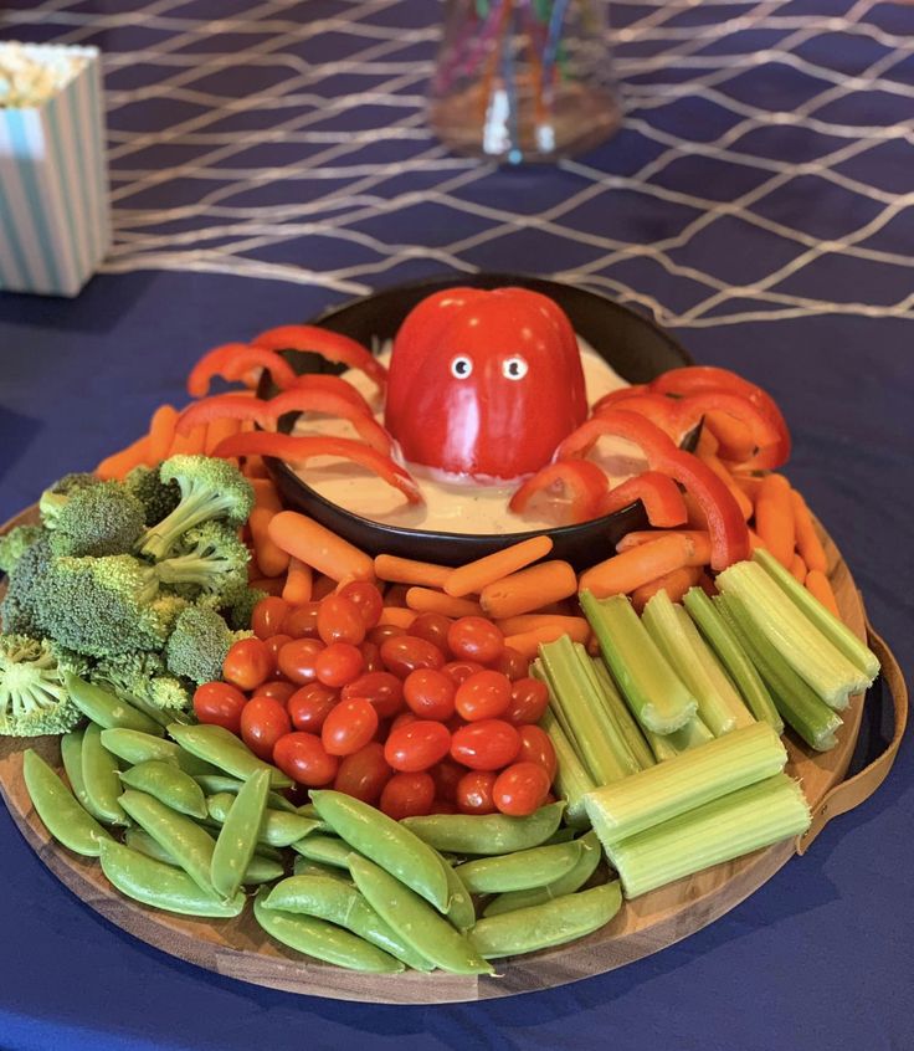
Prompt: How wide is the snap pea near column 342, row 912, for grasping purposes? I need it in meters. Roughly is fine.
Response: 0.02

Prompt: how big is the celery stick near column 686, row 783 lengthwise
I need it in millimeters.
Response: 95

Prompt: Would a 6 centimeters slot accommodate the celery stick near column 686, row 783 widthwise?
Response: Yep

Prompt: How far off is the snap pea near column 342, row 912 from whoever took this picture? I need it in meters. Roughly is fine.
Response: 0.85

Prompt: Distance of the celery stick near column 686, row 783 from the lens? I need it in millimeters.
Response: 880

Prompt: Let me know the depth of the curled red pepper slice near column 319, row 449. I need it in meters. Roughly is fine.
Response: 1.03

